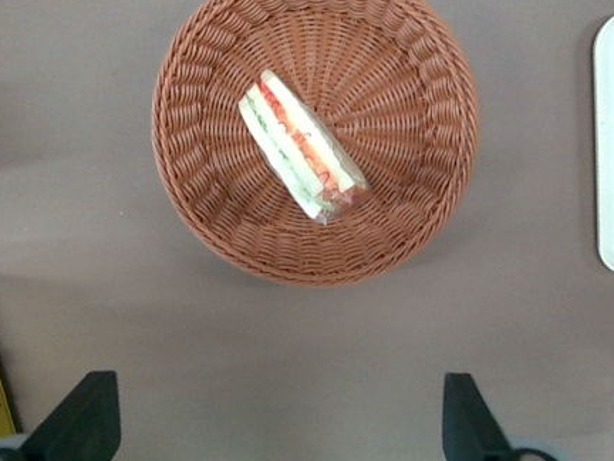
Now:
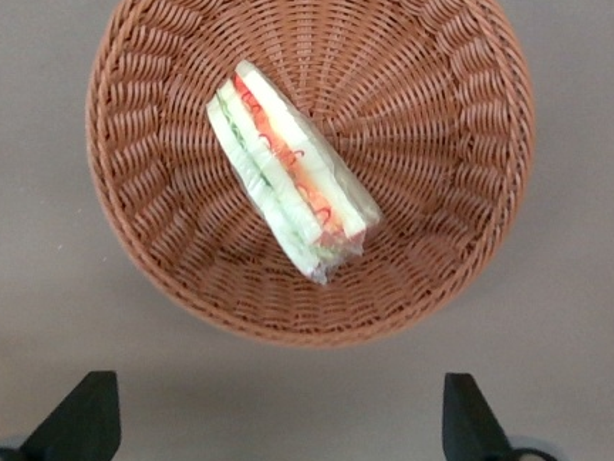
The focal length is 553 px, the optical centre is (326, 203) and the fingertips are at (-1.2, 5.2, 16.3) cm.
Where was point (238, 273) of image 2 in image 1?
[258, 232]
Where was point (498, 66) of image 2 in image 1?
[451, 74]
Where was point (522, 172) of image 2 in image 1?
[470, 152]
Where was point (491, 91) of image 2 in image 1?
[447, 93]
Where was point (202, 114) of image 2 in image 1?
[234, 109]
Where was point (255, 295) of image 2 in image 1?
[272, 247]
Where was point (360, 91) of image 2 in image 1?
[352, 93]
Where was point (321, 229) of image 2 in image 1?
[322, 186]
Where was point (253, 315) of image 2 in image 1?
[271, 261]
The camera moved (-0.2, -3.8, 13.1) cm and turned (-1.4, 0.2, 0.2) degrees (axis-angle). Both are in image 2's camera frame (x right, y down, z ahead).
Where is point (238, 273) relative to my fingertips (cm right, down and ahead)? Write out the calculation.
In image 1: (258, 232)
Lens distortion: small
Corrected for the turn = (258, 232) rotated by (1.4, -0.2, -0.2) degrees = (256, 219)
Parallax in y = 219 - 273 = -54 px
Pixels from centre = 219 - 203 = 16 px
Depth = (focal length * move down - pixels from centre * move ahead) / parallax = (553 * (-3.8) - 16 * 13.1) / (-54) = (-2101.4 - 209.6) / (-54) = -2311 / (-54) = 42.8 cm
Right of the camera = (x - centre x) * depth / focal length = (238 - 326) * 42.8 / 553 = -6.8 cm
Down from the camera = (y - centre y) * depth / focal length = (273 - 203) * 42.8 / 553 = 5.4 cm
Offset = (right, down, depth) - fingertips = (-6.8, 5.4, 42.8) - (-1.2, 5.2, 16.3) = (-5.6, 0.2, 26.5) cm
Between the fingers? no
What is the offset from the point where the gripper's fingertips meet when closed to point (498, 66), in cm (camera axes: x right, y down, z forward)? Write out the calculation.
In image 1: (451, 74)
Lens distortion: small
Corrected for the turn = (451, 74) rotated by (1.4, -0.2, -0.2) degrees = (449, 59)
Parallax in x = 449 - 498 = -49 px
Pixels from centre = 449 - 326 = 123 px
Depth = (focal length * move right - pixels from centre * move ahead) / parallax = (553 * (-0.2) - 123 * 13.1) / (-49) = (-110.6 - 1611.3) / (-49) = -1721.9 / (-49) = 35.1 cm
Right of the camera = (x - centre x) * depth / focal length = (498 - 326) * 35.1 / 553 = 10.9 cm
Down from the camera = (y - centre y) * depth / focal length = (66 - 203) * 35.1 / 553 = -8.7 cm
Offset = (right, down, depth) - fingertips = (10.9, -8.7, 35.1) - (-1.2, 5.2, 16.3) = (12.1, -13.9, 18.8) cm
Between the fingers? no
